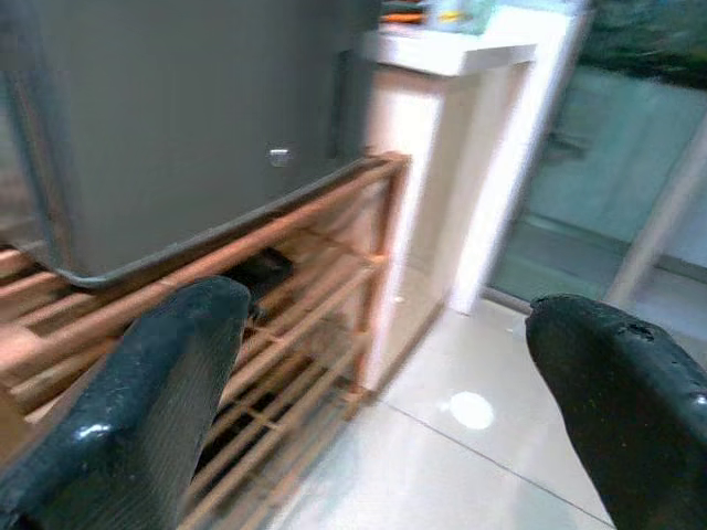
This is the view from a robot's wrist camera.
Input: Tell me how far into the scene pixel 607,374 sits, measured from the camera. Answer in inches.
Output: 2.9 inches
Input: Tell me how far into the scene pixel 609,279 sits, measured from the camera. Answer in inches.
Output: 50.4 inches
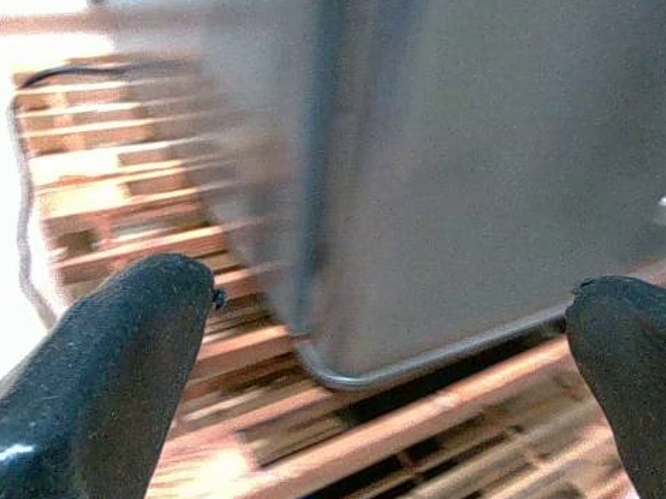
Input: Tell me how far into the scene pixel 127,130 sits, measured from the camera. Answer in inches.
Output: 17.9 inches
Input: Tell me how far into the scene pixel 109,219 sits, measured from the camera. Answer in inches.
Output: 14.2 inches
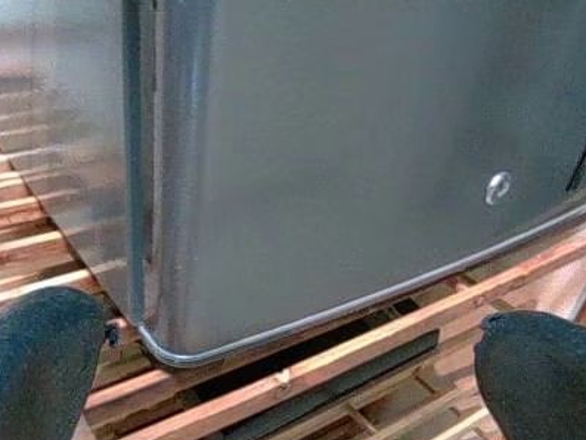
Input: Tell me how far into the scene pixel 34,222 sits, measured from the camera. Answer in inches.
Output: 15.0 inches
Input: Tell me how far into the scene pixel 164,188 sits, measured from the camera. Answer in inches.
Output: 8.9 inches
